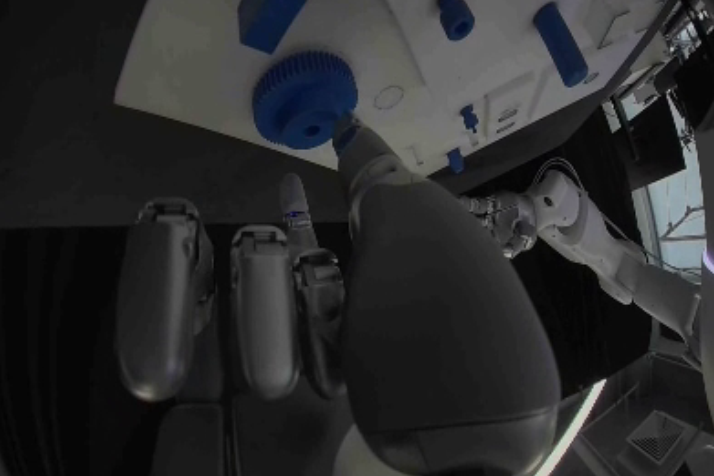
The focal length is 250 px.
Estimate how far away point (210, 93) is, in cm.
10.8
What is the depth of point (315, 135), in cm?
14.2
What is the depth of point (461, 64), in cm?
13.1
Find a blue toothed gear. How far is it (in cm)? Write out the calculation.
Pixel: (298, 103)
Opposite edges: (271, 140), (335, 56)
Apparent span = sqrt((335 - 271)^2 + (140 - 56)^2) = 106 px
True span ≈ 5.3 cm
Distance from the camera = focal length * true span / apparent span = 250 * 5.3 / 106 = 12.5 cm
